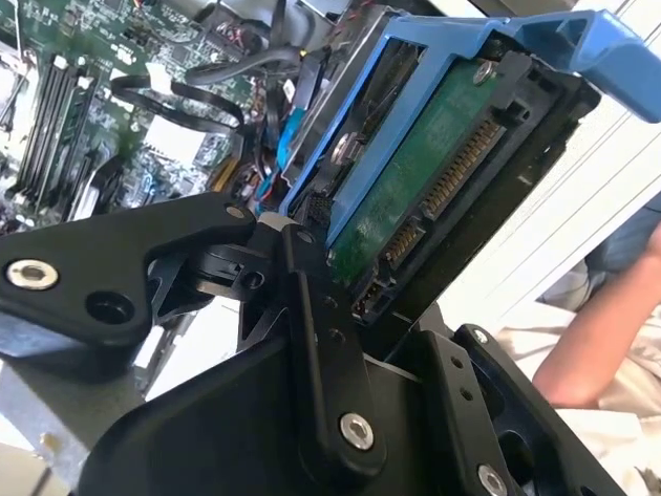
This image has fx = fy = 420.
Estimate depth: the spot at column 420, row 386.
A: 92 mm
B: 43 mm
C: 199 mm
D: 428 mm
A
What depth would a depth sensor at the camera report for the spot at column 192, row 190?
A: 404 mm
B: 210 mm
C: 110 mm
A
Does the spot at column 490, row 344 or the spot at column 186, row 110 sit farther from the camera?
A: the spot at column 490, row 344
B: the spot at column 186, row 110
B
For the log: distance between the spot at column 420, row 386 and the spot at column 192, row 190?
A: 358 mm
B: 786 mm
A
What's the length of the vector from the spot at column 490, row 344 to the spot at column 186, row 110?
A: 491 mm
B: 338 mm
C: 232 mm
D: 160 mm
B
